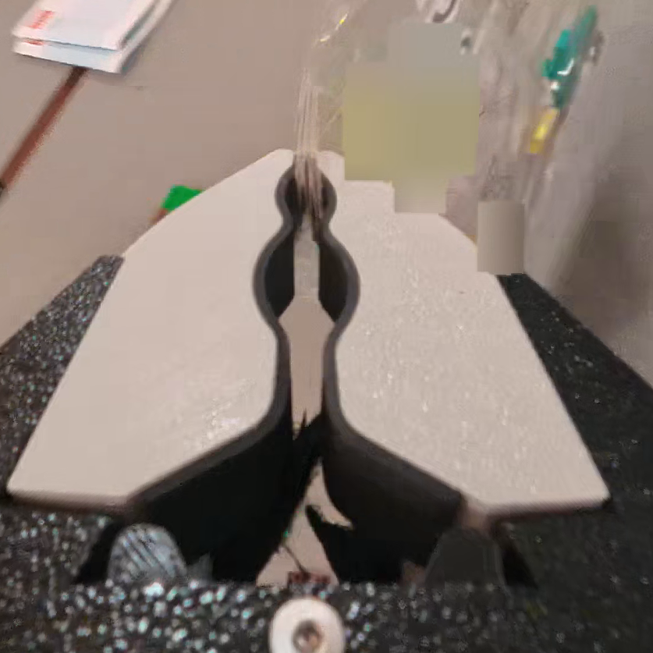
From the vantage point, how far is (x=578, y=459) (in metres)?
0.073

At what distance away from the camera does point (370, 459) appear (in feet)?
0.239

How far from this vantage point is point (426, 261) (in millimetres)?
96

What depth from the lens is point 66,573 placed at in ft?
0.203

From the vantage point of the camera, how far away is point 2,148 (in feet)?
1.427

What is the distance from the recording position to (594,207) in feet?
0.894

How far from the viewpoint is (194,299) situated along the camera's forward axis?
3.46 inches

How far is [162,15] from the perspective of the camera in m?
0.420

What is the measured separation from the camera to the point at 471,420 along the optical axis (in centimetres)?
7.6
